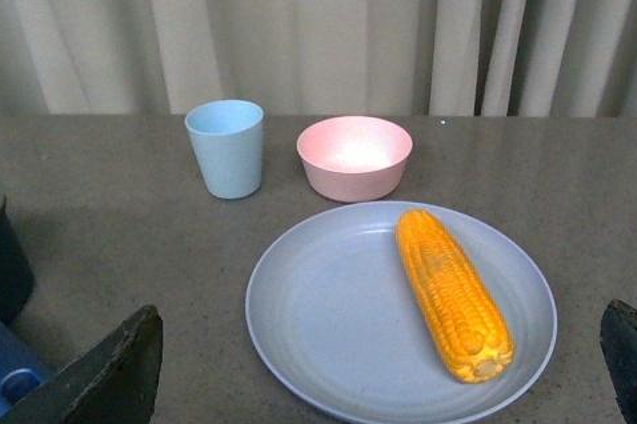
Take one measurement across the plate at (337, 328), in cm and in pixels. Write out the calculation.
Physical size ≈ 22.1 cm
Opposite edges: (245, 316), (556, 316)
Apparent size = 556 - 245 = 311 px
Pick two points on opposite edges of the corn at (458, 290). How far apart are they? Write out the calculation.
Physical size ≈ 4.7 cm
Opposite edges: (420, 306), (482, 281)
Apparent size = √((482 - 420)² + (306 - 281)²) = 67 px
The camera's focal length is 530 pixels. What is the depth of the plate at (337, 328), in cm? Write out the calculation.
Depth = focal length × physical size / apparent size = 530 × 22.1 / 311 = 37.7 cm
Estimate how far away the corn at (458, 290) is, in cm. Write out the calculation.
Depth = focal length × physical size / apparent size = 530 × 4.7 / 67 = 37.2 cm
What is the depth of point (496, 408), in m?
0.31
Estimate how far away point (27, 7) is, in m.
0.66
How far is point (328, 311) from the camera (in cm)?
41.0
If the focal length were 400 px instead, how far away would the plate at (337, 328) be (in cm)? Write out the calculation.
Depth = focal length × physical size / apparent size = 400 × 22.1 / 311 = 28.4 cm
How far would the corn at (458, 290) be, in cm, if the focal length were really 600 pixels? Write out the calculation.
Depth = focal length × physical size / apparent size = 600 × 4.7 / 67 = 42.1 cm
